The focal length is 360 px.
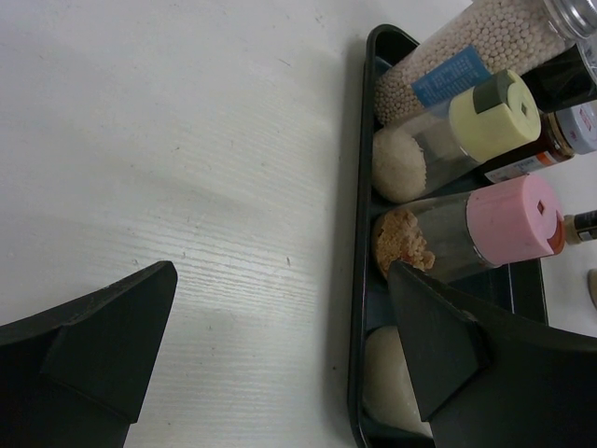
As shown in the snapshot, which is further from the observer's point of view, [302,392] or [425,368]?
[302,392]

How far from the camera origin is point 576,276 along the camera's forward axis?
458mm

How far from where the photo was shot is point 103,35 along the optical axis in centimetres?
19.9

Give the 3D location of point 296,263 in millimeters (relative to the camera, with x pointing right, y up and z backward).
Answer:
(3, -22, -234)

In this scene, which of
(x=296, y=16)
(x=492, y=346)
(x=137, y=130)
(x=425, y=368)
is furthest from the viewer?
(x=296, y=16)

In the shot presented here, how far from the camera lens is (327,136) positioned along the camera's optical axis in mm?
276

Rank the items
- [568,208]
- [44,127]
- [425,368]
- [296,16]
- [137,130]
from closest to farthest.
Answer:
[425,368], [44,127], [137,130], [296,16], [568,208]

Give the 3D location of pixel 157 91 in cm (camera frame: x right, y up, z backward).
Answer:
(-7.8, 7.9, -20.9)

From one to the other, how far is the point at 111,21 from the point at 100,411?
204 mm

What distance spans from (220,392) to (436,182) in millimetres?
203

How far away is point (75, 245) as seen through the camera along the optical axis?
16.9 centimetres

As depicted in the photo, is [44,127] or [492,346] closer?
[492,346]

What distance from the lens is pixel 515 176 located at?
14.43 inches

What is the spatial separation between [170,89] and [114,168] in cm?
6.2

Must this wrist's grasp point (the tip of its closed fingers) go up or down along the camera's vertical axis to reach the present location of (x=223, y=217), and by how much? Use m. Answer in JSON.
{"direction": "up", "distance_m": 0.024}

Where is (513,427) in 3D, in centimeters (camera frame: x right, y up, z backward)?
(4.2, -3.7, -6.7)

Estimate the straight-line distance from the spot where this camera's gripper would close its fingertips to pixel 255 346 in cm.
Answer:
7.7

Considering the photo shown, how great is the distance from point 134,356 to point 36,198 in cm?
10.0

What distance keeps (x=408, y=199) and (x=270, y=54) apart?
150 mm

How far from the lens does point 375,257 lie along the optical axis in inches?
10.43

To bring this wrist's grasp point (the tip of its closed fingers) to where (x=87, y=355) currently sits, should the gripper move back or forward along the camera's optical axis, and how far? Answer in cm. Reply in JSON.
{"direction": "back", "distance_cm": 6.0}

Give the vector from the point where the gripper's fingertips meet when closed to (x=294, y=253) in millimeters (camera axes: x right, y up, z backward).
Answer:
(6, 1, -85)

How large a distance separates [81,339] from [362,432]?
0.178 metres

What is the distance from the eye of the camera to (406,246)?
0.810ft

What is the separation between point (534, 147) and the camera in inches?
13.18

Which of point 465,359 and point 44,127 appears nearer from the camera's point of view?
point 465,359

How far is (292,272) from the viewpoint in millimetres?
231
